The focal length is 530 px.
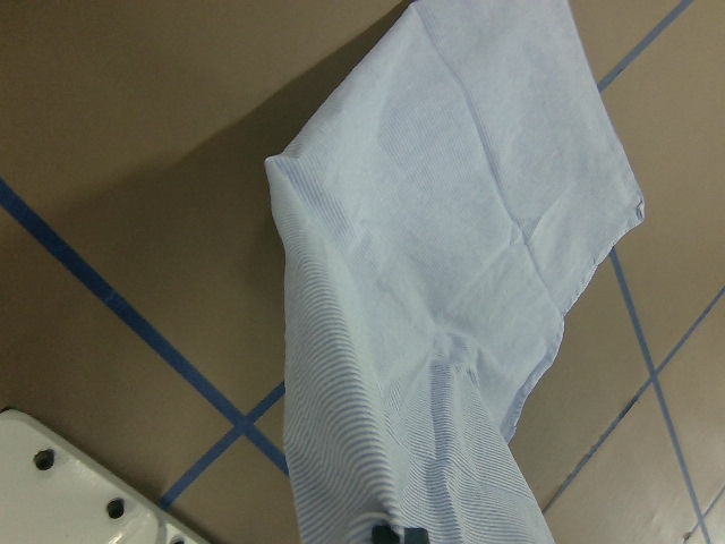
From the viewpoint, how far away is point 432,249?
1.432 feet

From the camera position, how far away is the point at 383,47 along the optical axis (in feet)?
1.251

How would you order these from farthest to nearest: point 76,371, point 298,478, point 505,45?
point 505,45 > point 76,371 > point 298,478

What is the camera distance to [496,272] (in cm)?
48.3

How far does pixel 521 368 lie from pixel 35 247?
1.400 feet

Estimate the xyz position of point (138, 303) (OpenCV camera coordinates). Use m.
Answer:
(-0.143, 0.018, 0.337)

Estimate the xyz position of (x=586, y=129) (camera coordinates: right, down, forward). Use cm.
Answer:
(21.4, -14.0, 50.6)

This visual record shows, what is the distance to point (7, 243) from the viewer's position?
293 millimetres

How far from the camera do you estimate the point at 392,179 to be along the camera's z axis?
404 mm

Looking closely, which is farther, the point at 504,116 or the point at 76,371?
the point at 504,116

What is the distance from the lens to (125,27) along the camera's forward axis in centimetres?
30.0

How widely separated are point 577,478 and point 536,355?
229 millimetres

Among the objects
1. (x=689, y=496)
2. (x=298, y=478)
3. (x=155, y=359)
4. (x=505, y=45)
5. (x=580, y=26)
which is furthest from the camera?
(x=689, y=496)

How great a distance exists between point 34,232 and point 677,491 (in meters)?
0.929

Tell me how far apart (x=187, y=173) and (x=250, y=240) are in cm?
6.1

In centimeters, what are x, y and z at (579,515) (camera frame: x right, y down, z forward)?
(28.0, 31.1, 68.1)

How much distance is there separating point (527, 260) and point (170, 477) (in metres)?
0.361

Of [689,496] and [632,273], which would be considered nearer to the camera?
[632,273]

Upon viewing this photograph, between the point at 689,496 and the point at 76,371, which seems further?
the point at 689,496

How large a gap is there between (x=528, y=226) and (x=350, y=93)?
22.3 cm

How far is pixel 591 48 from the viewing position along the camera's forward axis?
488 mm

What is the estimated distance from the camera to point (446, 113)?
42.1cm

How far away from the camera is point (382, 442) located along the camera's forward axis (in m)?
0.181
